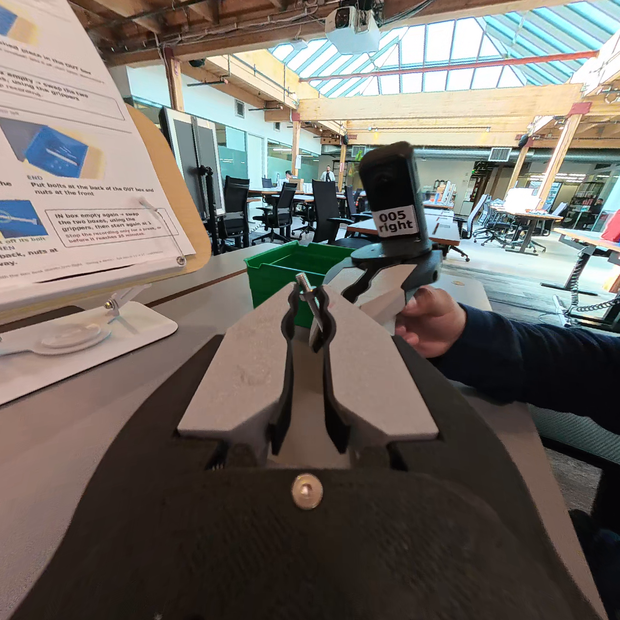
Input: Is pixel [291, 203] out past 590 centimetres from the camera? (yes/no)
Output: No
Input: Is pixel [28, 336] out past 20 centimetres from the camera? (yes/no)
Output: Yes
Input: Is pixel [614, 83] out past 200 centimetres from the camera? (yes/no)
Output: Yes
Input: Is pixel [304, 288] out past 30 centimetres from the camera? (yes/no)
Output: No
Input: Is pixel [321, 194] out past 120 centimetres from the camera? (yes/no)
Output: Yes
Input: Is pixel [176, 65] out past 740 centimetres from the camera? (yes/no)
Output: No
